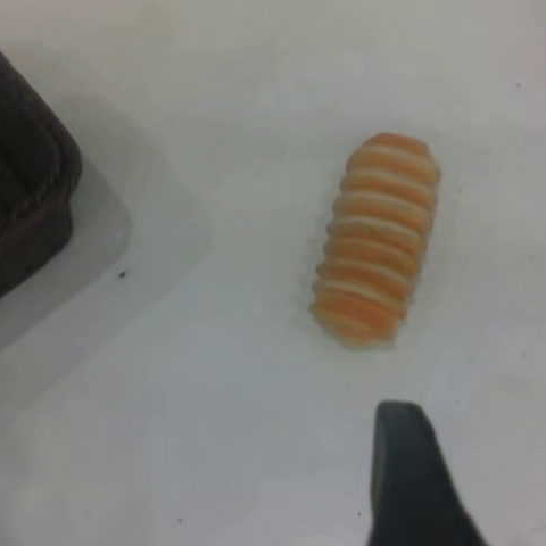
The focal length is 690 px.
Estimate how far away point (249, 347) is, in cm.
44.9
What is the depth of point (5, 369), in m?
0.471
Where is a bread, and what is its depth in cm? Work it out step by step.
Position in the image: (374, 255)
Endpoints: (326, 228), (426, 252)
Apparent size = sqrt((426 - 326)^2 + (252 - 228)^2) = 103 px
Physical size: about 6.3 cm
Depth = focal length * physical size / apparent size = 690 * 6.3 / 103 = 42.2 cm
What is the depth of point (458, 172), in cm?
47.7
